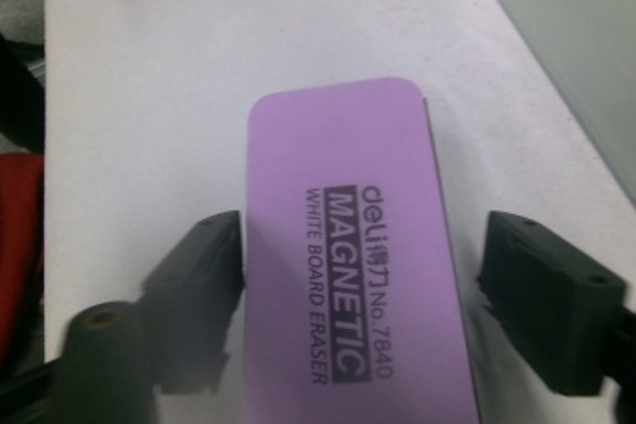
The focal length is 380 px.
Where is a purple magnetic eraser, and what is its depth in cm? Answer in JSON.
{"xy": [357, 357], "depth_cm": 8.3}
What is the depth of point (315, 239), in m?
0.09
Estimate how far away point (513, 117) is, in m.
0.13
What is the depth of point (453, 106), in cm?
13.4
